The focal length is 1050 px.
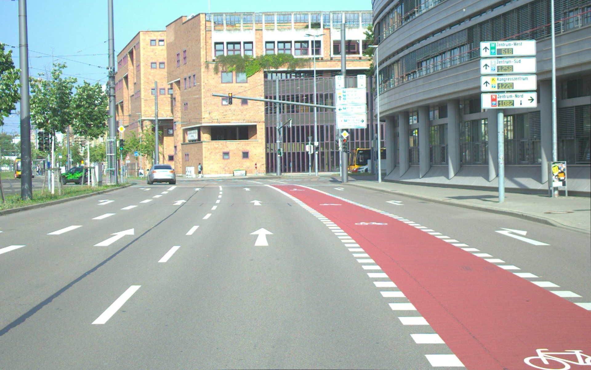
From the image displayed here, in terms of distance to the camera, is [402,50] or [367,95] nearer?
[402,50]

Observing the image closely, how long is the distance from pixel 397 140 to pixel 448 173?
15717 mm

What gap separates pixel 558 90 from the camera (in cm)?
4019

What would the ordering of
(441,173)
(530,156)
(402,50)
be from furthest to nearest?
1. (402,50)
2. (441,173)
3. (530,156)

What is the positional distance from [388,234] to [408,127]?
43321mm

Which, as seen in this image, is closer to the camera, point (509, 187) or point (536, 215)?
point (536, 215)

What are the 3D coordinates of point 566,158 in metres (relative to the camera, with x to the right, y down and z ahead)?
(9.63, -0.79, 37.25)

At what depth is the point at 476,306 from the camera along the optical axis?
1099 cm

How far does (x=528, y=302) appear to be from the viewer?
37.2ft

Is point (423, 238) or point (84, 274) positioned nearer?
point (84, 274)

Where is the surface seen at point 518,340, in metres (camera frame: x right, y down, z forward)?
(1.91, 1.34, 8.94)

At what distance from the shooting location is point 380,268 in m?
14.7

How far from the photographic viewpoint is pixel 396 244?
61.2 feet

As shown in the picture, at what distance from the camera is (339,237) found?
66.4ft

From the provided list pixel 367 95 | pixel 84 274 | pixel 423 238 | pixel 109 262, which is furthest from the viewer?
pixel 367 95

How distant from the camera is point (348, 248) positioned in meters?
18.0

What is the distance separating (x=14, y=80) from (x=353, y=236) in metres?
17.5

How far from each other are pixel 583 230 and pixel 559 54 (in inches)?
678

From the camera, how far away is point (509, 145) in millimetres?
46402

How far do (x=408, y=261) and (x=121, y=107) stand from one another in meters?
52.9

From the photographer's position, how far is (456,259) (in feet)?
52.7

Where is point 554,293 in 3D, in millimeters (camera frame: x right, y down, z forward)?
(3009, 1286, 12142)

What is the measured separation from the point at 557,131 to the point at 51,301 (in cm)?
3170
